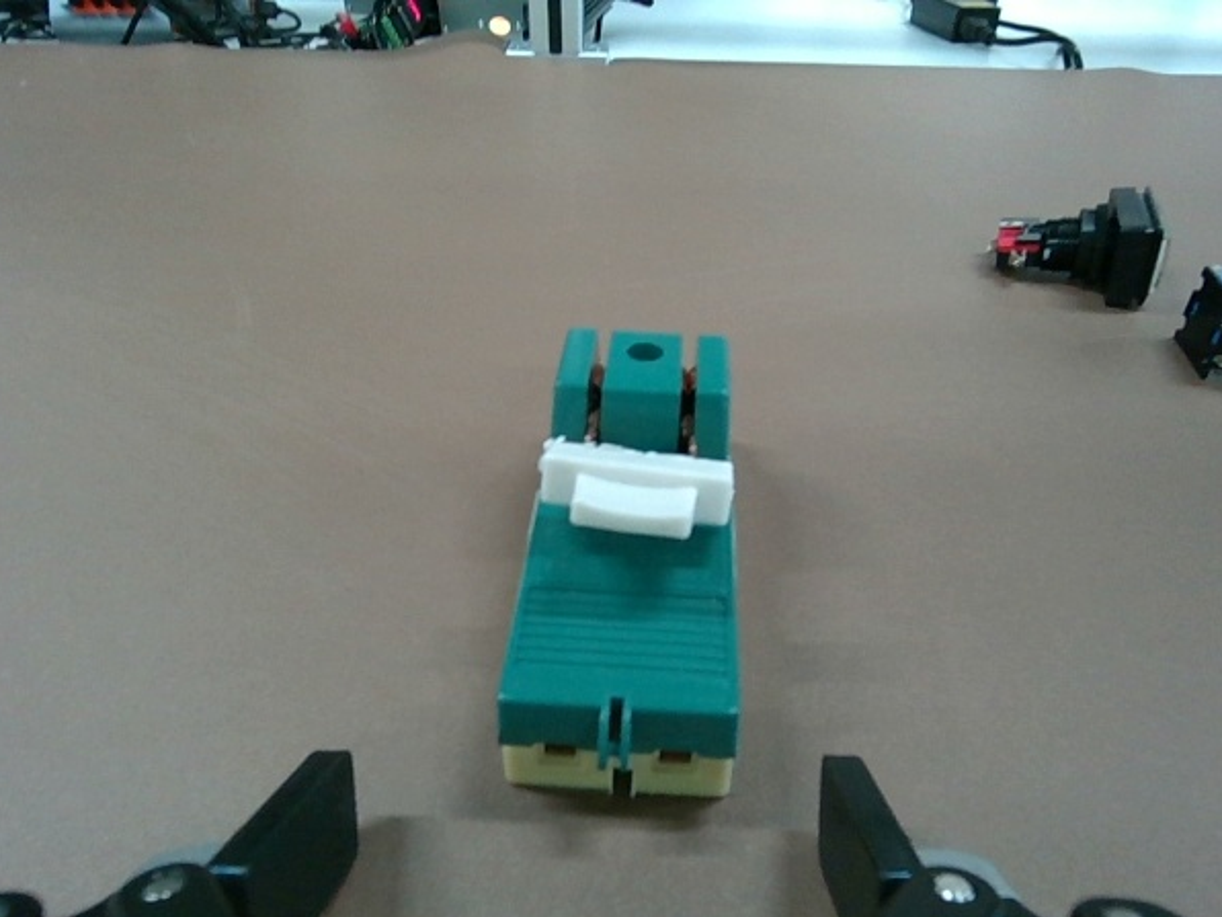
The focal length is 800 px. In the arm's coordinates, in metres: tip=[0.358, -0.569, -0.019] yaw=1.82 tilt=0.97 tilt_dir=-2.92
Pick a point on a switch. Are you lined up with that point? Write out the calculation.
Switch: at (626, 616)
Going straight down, the gripper lands at: (590, 801)
Error right in the image ≈ 0.007 m
Error up in the image ≈ 0.017 m
Image right, in the arm's axes = (cos(yaw), sin(yaw)) = (cos(1.82), sin(1.82)) = (-0.247, 0.969)
Image up, in the arm's axes = (-sin(yaw), cos(yaw)) = (-0.969, -0.247)
Move = error right * image right + error up * image up = 0.007 * (-0.247, 0.969) + 0.017 * (-0.969, -0.247) = (-0.018, 0.003) m
New position = tip + move = (0.358, -0.569) + (-0.018, 0.003) = (0.340, -0.566) m
Length of the move = sqrt((-0.018)^2 + 0.003^2) = 0.018 m
Lined up (within 0.02 m)? 0.018 < 0.02, so yes
